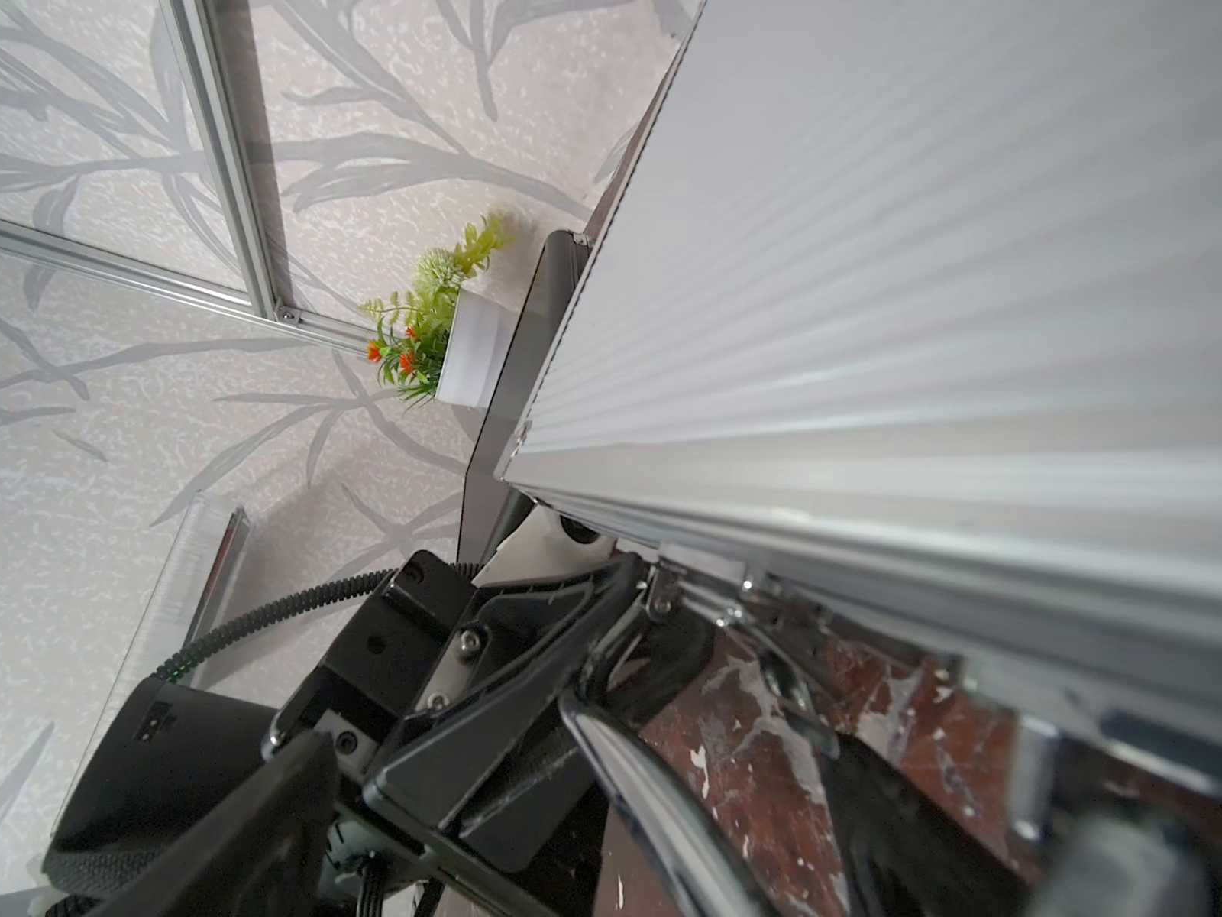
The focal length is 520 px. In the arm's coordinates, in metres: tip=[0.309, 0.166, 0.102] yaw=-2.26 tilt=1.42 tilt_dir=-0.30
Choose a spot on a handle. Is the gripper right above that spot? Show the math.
Handle: pixel (621, 765)
Spot straight below the gripper: (613, 759)
Offset right in the picture: about 0.002 m
Offset up in the picture: about -0.001 m
Picture right, in the arm's axes = (cos(yaw), sin(yaw)) = (cos(-2.26), sin(-2.26)) = (-0.636, -0.772)
Picture up, in the arm's axes = (-sin(yaw), cos(yaw)) = (0.772, -0.636)
Move = offset right * picture right + offset up * picture up = 0.002 * (-0.636, -0.772) + (-0.001) * (0.772, -0.636) = (-0.002, -0.001) m
Goal = tip + move = (0.309, 0.166) + (-0.002, -0.001) = (0.307, 0.165) m
Distance to move = sqrt((-0.002)^2 + (-0.001)^2) = 0.002 m
Lined up (within 0.02 m)? 0.002 < 0.02, so yes
